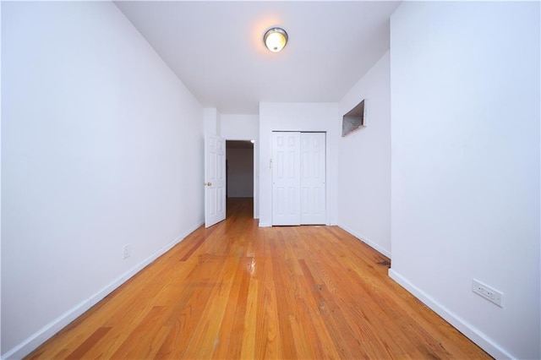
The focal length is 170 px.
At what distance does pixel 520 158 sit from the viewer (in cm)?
84

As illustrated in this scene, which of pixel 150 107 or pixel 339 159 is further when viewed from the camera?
pixel 339 159

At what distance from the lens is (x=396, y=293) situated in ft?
4.69

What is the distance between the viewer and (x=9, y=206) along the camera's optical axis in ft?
2.94

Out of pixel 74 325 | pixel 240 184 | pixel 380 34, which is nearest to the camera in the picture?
pixel 74 325

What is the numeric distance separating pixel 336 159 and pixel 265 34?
8.03 ft

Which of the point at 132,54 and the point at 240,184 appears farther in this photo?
the point at 240,184

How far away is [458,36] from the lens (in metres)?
1.10

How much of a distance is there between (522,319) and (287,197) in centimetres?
285

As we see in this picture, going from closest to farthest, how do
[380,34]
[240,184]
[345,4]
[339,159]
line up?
[345,4]
[380,34]
[339,159]
[240,184]

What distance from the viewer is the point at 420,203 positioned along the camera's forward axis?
53.4 inches

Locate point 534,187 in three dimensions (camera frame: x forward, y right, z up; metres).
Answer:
(0.80, 1.23, -0.03)

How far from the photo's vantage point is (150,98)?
2.01 m

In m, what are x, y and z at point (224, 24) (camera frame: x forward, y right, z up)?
(1.71, -0.46, 1.55)

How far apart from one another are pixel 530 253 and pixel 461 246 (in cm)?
29

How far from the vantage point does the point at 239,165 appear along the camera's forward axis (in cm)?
873

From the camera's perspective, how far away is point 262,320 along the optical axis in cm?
115

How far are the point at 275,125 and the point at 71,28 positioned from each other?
2.74 metres

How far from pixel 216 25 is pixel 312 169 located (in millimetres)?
2653

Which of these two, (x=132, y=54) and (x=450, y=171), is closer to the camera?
(x=450, y=171)

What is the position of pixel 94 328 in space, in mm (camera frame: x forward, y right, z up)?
(1105, -1137, -957)

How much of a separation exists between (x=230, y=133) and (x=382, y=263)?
12.5 ft

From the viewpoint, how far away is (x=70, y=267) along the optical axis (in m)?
1.16
